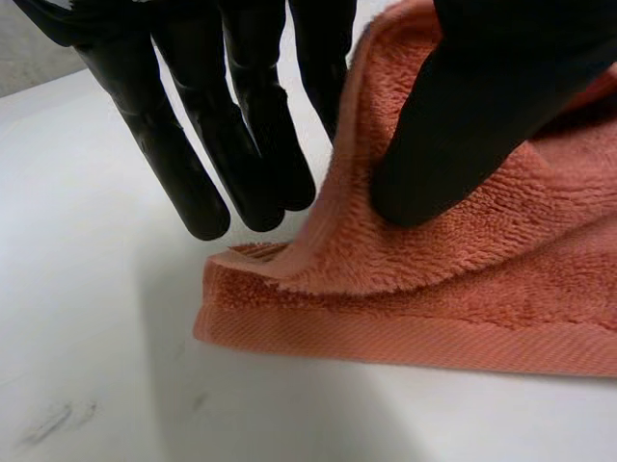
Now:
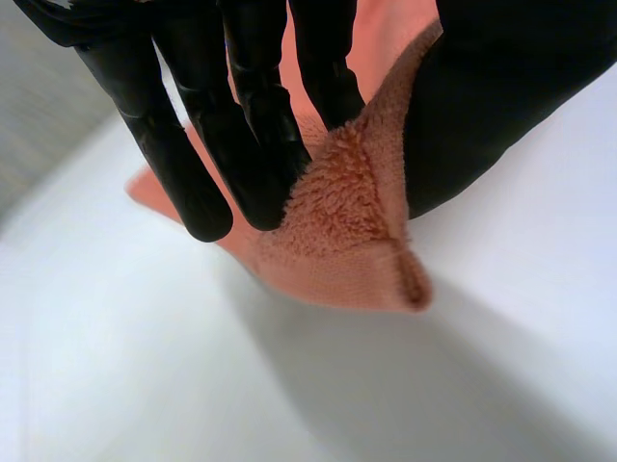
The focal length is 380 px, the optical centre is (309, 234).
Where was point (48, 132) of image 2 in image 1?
out of view
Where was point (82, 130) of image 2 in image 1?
[13, 70]
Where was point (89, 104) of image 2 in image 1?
[31, 46]
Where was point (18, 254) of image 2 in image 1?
out of view
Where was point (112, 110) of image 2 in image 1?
[58, 63]
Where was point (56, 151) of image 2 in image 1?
out of view
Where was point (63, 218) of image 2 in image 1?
out of view
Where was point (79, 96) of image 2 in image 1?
[21, 33]
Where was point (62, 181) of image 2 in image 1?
out of view
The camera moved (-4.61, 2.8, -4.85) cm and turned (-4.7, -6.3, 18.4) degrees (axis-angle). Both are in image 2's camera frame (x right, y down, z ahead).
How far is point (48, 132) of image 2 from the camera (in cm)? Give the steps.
In image 1: out of view, so can't triangulate
Estimated depth ≈ 56.7 cm
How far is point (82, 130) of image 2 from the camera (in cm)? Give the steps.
In image 1: (13, 70)
Lens distortion: small
Without the rotation = (13, 70) rotated by (4.7, 6.3, -18.4) degrees = (30, 139)
Parallax in x = 30 − 82 = -52 px
Pixels from centre = 30 − 309 = -279 px
Depth = (focal length × move right − pixels from centre × move ahead) / parallax = (380 × (-4.61) − (-279) × (-4.85)) / (-52) = (-1751.8 − 1353.15) / (-52) = -3104.95 / (-52) = 59.7 cm
